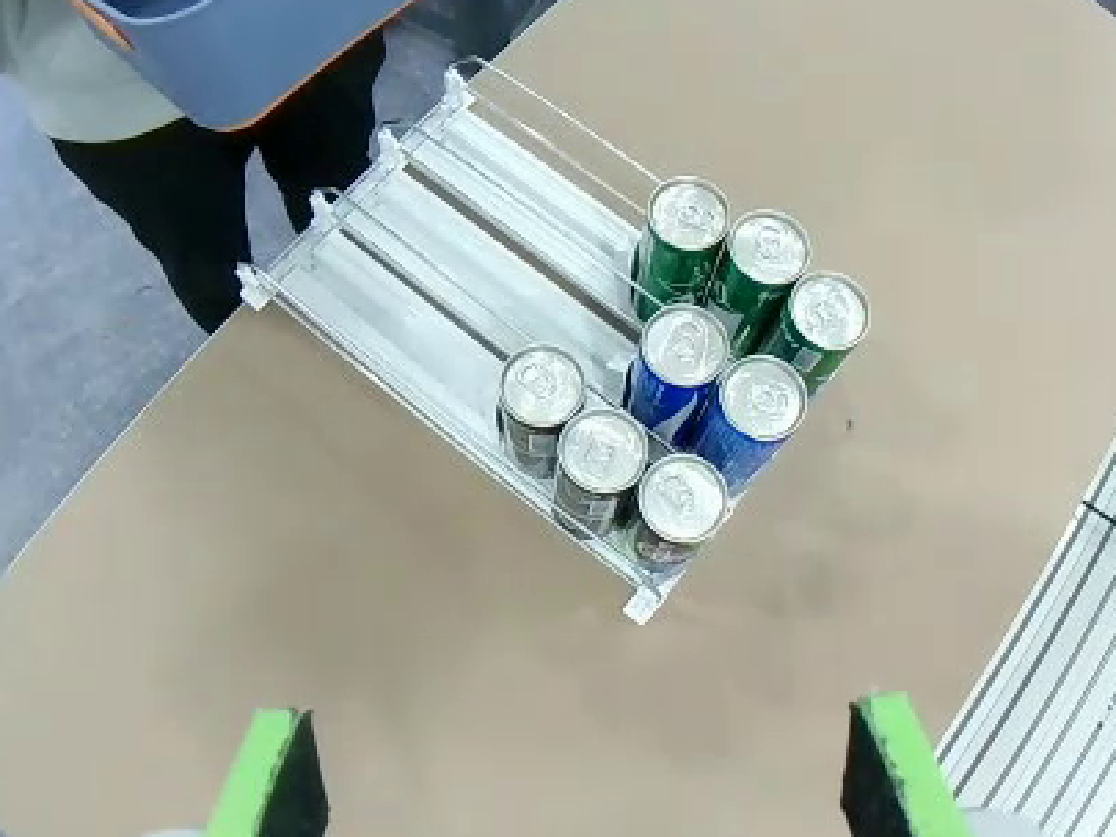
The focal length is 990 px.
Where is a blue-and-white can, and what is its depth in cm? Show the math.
Position in the image: (682, 356)
Edge pixels: (641, 347), (705, 390)
Size in the image = √((705 - 641)² + (390 - 347)²) = 77 px
Real size ≈ 4.4 cm
Distance from the camera = focal length × real size / size in the image = 990 × 4.4 / 77 = 56.6 cm
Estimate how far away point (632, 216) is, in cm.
75.0
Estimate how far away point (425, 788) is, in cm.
61.3
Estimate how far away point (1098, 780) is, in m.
0.762
